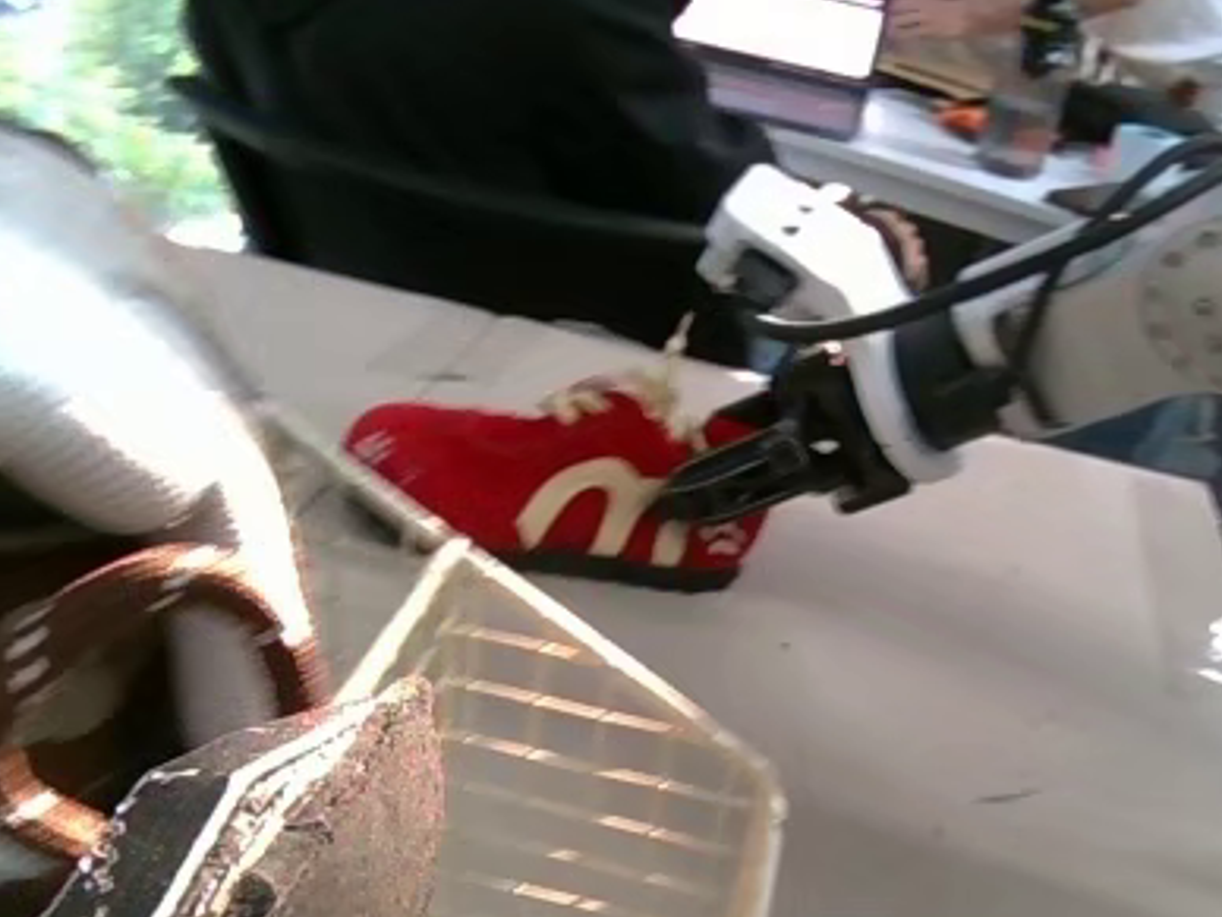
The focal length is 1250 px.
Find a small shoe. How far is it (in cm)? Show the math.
Position in the image: (552, 486)
Edges: (542, 572), (568, 388)
Apparent span = sqrt((568 - 542)**2 + (572 - 388)**2) = 186 px
Real span ~ 6.6 cm
Distance from the camera = focal length * real span / apparent span = 1250 * 6.6 / 186 = 44.4 cm
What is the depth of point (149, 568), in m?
0.10
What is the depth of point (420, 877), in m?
0.09
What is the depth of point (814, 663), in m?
0.45
